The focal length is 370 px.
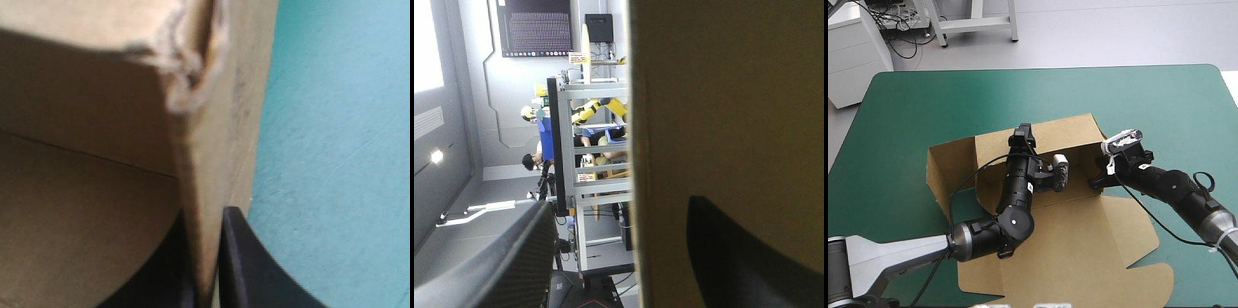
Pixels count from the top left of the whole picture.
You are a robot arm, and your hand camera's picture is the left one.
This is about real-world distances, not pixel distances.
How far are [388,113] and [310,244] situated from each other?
11.8 cm

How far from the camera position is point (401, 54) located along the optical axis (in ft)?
0.99

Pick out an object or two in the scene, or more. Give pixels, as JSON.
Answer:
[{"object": "thin board", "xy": [200, 145]}]

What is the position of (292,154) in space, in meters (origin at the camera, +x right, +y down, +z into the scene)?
(0.061, 0.000, 0.264)

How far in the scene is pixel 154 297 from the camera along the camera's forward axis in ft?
0.24

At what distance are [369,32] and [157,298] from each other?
311mm

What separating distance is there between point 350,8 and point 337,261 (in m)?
0.22

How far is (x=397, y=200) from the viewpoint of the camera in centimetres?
24.4

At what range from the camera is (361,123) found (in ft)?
0.90

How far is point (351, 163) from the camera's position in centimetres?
25.8

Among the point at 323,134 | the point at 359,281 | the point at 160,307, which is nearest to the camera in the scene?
the point at 160,307

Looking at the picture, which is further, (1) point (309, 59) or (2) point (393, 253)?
(1) point (309, 59)

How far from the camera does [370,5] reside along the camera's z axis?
32.8cm

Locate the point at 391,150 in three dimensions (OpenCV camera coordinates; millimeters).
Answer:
(129, -3, 261)

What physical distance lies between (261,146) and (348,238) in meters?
0.08

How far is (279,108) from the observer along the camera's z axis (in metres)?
0.28

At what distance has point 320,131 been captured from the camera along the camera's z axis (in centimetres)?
27.1

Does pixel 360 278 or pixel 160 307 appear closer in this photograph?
pixel 160 307
